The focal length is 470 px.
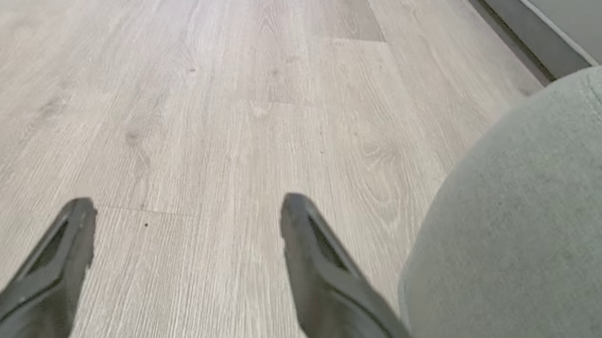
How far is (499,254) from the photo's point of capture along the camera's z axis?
32.5cm

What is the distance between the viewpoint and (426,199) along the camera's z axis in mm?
754

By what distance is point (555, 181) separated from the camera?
30.4cm

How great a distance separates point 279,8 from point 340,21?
0.16 meters

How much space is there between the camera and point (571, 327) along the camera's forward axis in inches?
10.31

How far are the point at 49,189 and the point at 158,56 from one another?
0.44m

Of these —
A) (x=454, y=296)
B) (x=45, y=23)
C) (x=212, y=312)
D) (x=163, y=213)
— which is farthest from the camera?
(x=45, y=23)

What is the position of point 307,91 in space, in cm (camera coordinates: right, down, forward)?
(1.2, -15.2, 94.5)

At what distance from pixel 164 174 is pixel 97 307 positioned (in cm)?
23.8

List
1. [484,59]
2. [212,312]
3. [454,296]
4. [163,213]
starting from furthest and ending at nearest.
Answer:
[484,59] → [163,213] → [212,312] → [454,296]

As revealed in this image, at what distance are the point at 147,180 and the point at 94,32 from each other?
0.53 m

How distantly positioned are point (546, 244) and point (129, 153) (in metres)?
0.58

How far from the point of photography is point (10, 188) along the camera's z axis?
0.61 metres

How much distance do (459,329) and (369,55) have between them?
2.734 feet

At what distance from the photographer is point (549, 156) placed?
0.32m

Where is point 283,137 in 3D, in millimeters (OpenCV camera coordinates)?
(-30, -53, 817)

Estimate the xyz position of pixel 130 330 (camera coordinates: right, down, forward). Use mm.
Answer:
(-183, 179, 498)

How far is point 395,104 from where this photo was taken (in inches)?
37.40

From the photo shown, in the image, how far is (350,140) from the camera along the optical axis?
838 millimetres

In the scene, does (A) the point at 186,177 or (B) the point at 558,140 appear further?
(A) the point at 186,177

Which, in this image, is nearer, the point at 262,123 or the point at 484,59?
the point at 262,123

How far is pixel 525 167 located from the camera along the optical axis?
1.074 ft

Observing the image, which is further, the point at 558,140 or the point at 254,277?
the point at 254,277
